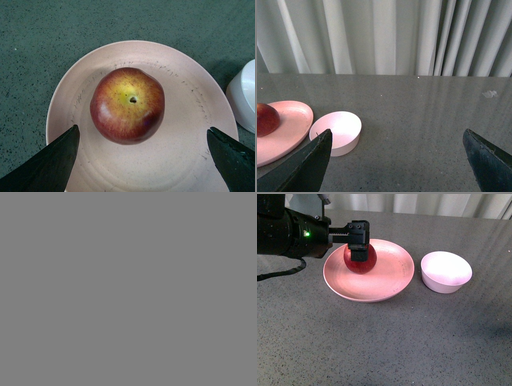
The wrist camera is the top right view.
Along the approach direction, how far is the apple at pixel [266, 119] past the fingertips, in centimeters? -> Around 24 cm to go.
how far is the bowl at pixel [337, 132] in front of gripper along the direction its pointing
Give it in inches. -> About 10 in.
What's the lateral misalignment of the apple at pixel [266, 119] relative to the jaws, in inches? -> Approximately 12 in to the left.
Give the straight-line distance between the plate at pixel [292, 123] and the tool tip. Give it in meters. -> 0.45 m, roughly.
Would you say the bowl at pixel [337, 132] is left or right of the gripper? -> My answer: left.
